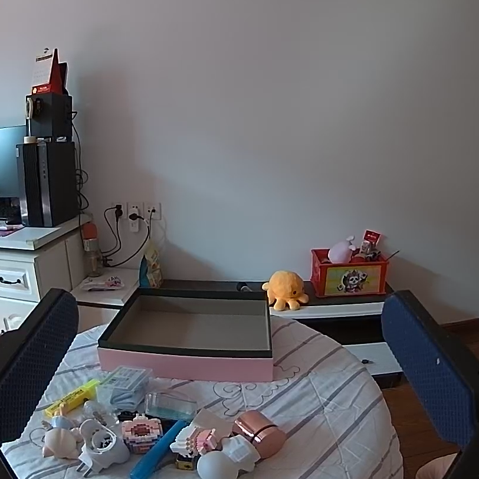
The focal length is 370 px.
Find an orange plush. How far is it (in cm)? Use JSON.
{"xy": [285, 288], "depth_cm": 144.3}
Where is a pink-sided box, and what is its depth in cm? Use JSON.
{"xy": [180, 333], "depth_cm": 66.0}
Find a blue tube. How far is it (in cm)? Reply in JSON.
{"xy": [144, 469], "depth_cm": 31.0}
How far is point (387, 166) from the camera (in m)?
1.651
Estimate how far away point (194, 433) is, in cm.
34.8
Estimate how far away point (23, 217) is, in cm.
142.7
